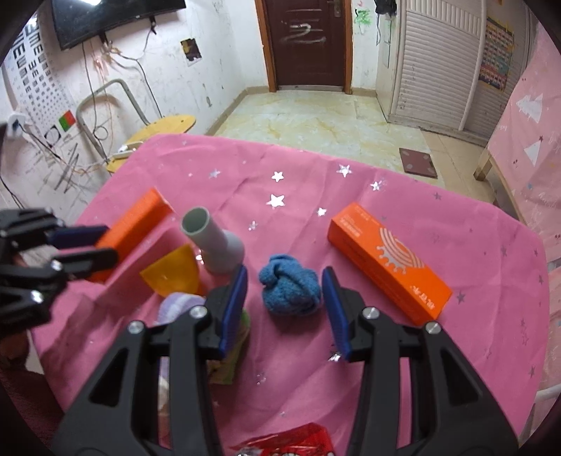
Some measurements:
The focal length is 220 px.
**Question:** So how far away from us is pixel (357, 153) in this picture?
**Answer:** 136.6 cm

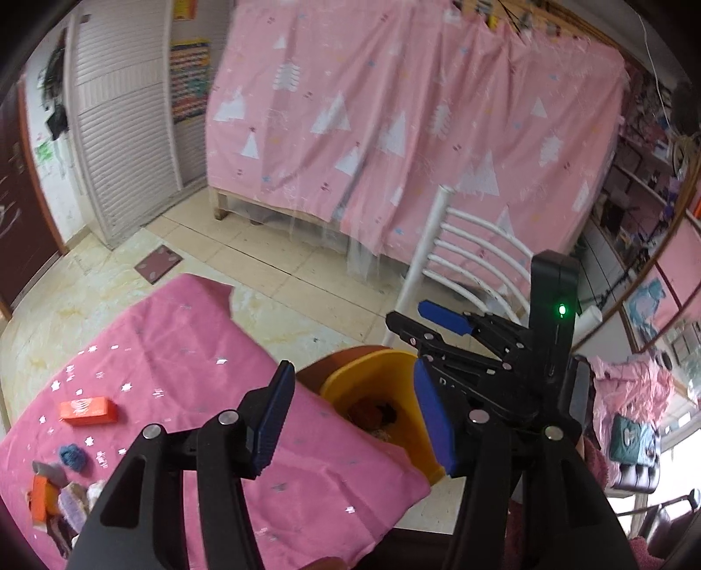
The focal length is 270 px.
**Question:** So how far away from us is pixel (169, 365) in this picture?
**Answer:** 25.1 cm

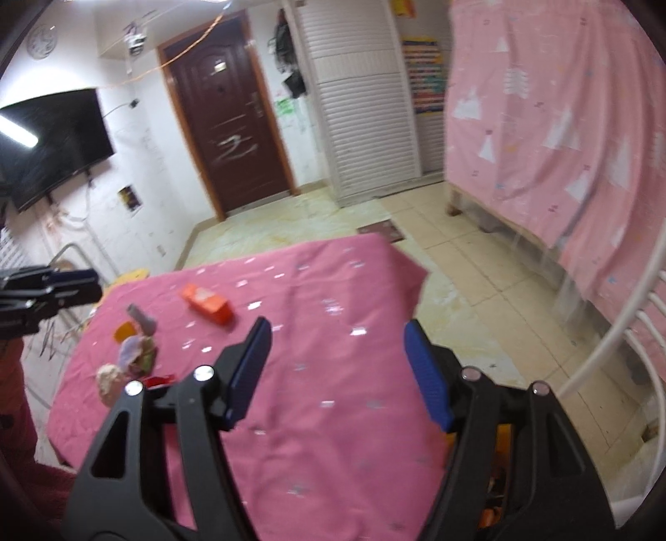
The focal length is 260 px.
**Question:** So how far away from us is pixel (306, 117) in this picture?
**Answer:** 198.2 cm

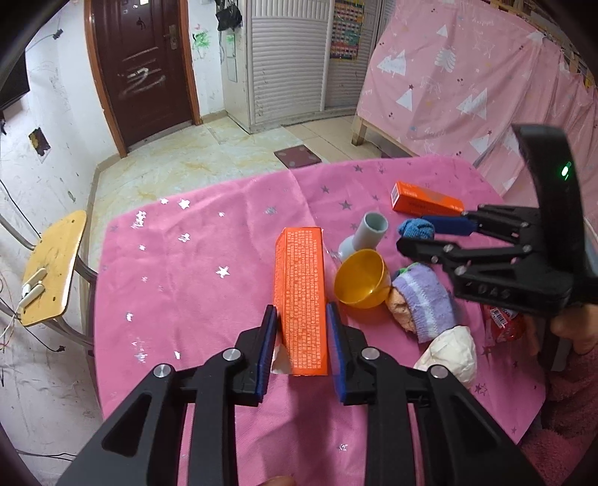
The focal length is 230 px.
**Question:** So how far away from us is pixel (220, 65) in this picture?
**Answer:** 151.1 cm

